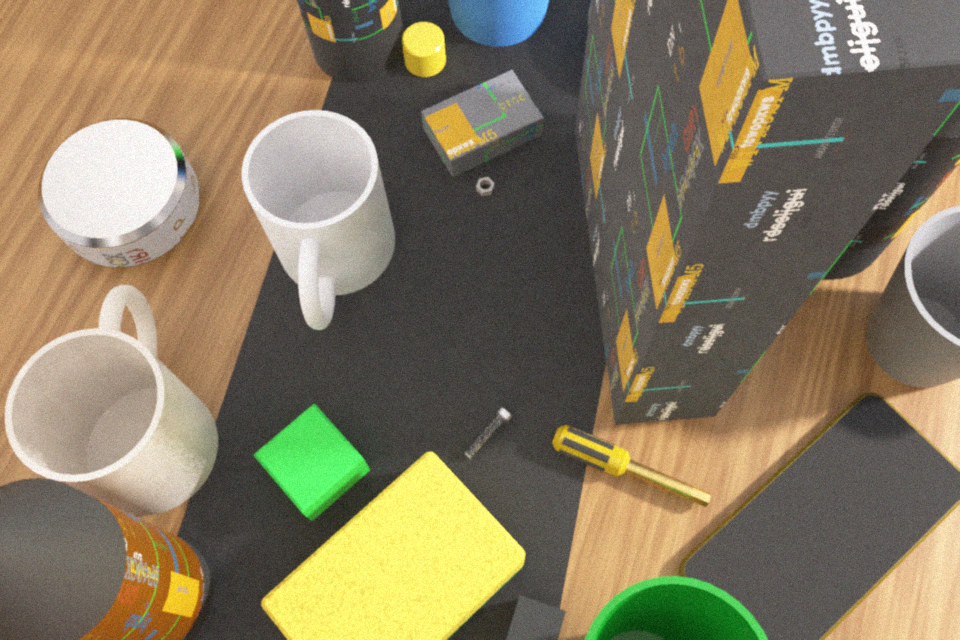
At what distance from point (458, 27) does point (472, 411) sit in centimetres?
25.7

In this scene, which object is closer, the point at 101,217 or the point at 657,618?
the point at 657,618

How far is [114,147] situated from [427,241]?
188 millimetres

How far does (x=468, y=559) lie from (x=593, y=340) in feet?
0.48

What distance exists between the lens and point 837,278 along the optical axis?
0.54m

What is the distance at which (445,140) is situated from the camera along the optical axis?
0.56 m

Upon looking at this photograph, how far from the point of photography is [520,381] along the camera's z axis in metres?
0.52

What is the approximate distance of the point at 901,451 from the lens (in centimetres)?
49.5

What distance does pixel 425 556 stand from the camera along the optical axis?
1.482 ft

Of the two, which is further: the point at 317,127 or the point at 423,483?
the point at 317,127

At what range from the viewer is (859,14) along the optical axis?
0.23m

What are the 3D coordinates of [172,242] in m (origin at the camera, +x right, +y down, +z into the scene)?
(-0.180, -0.045, 0.548)

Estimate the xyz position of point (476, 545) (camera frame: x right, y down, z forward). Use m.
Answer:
(-0.002, 0.109, 0.453)

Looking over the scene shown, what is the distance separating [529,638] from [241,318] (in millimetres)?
239

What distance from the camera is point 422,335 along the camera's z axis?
0.53 metres

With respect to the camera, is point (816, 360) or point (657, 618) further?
point (816, 360)

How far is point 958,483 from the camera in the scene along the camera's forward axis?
48.8 centimetres
